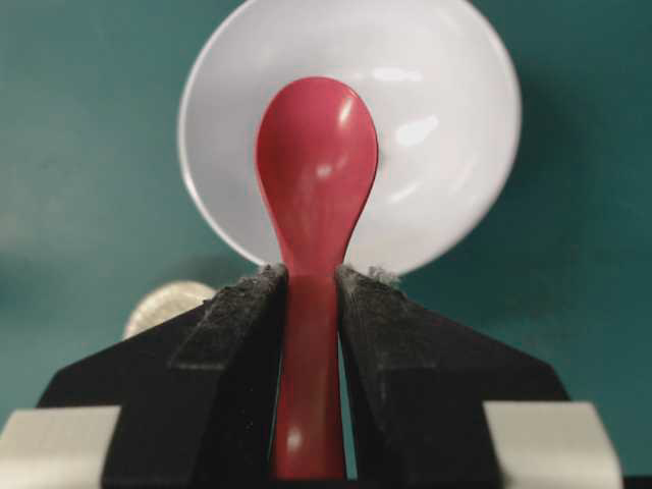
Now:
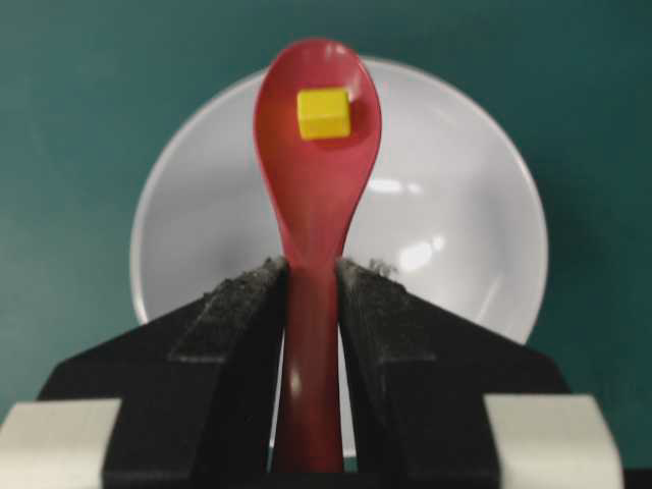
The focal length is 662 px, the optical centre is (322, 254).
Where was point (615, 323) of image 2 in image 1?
[578, 202]
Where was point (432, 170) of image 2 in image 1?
[429, 61]
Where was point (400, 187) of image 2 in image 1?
[401, 74]
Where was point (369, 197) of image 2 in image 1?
[375, 83]
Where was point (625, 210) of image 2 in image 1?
[599, 104]
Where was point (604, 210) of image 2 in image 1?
[581, 104]
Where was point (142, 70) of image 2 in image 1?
out of view
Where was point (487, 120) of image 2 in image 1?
[475, 18]
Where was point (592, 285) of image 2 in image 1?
[562, 169]
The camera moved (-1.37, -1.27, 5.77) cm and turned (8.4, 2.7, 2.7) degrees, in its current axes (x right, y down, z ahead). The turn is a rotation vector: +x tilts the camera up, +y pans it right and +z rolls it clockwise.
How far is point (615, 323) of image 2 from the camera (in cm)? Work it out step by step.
In image 1: (578, 202)
Lens distortion: small
With the camera's turn undone = (578, 202) rotated by (-8.4, -2.7, -2.7) degrees = (542, 288)
Shift in x = 542 − 615 = -73 px
Pixels from centre = 542 − 322 = 220 px
Depth = (focal length × move right − pixels from centre × move ahead) / shift = (662 × (-1.37) − 220 × 5.77) / (-73) = (-906.94 − 1269.4) / (-73) = -2176.34 / (-73) = 29.8 cm
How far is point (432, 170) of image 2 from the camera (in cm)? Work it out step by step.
In image 1: (429, 61)
Lens distortion: small
With the camera's turn undone = (429, 61) rotated by (-8.4, -2.7, -2.7) degrees = (388, 160)
Shift in x = 388 − 432 = -44 px
Pixels from centre = 388 − 322 = 66 px
Depth = (focal length × move right − pixels from centre × move ahead) / shift = (662 × (-1.37) − 66 × 5.77) / (-44) = (-906.94 − 380.82) / (-44) = -1287.76 / (-44) = 29.3 cm
